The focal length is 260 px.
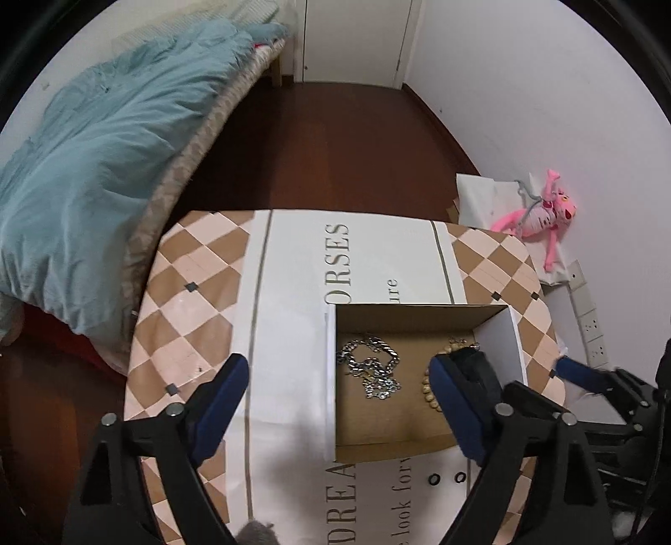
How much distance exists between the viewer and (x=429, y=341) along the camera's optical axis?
26.4 centimetres

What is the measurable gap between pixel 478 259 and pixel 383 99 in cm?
189.7

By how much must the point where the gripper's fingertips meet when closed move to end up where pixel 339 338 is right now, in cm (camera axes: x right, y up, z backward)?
(0.3, -1.9, -12.6)

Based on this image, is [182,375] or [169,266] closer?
[182,375]

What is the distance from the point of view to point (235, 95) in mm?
620

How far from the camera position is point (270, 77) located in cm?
156.5

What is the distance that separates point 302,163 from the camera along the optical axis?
3.575 feet

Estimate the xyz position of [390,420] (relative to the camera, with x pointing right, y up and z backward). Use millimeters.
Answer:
(52, -132, -223)

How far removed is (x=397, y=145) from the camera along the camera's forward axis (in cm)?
124.9

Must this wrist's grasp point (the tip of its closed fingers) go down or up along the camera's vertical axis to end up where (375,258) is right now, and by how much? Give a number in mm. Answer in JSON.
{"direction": "up", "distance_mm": 68}

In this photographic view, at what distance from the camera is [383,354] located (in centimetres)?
25.4

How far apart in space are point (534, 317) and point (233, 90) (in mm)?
979

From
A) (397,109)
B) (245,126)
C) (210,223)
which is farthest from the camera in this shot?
(397,109)

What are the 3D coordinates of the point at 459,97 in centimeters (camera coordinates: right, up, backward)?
(70.4, 108.4, -106.0)

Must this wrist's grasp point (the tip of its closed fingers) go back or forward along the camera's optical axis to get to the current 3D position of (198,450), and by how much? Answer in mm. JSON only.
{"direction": "back", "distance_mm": 70}

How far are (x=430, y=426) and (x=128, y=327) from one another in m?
0.407

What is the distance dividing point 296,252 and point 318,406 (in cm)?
17.6

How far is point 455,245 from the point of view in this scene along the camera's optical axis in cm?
33.6

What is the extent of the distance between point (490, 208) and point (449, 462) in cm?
84.1

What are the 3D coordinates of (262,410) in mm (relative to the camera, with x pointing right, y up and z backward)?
(-71, -119, -218)

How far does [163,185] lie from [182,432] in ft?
1.501

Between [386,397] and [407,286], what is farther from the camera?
[407,286]

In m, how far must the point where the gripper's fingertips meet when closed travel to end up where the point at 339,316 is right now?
0.092

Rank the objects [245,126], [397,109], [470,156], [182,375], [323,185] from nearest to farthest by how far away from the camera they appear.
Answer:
[182,375] → [323,185] → [470,156] → [245,126] → [397,109]

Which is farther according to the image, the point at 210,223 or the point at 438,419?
the point at 210,223

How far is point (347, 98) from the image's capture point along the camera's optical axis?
5.033 ft

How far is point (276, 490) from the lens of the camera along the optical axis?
180 millimetres
